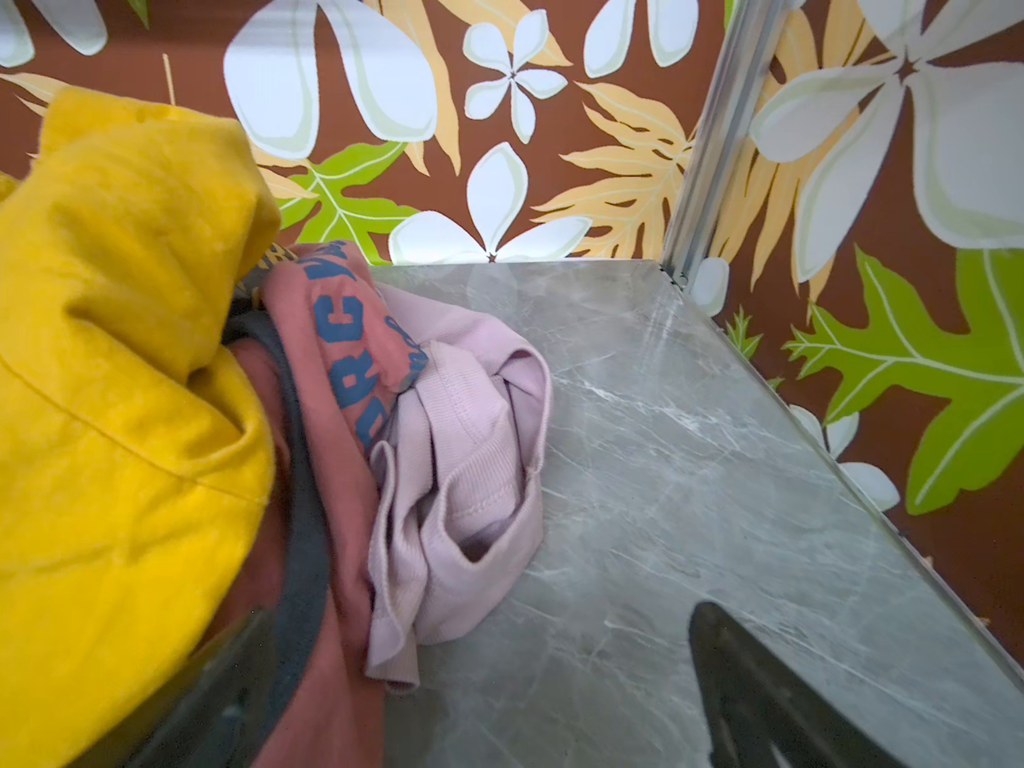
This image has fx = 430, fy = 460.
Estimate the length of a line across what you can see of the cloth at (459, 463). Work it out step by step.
True size ≈ 19.9 cm
Edges: (449, 639), (468, 309)
Size in the image = √((468 − 449)² + (639 − 309)²) = 331 px
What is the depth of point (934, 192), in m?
0.26
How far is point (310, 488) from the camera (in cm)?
15.1
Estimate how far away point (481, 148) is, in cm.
43.4
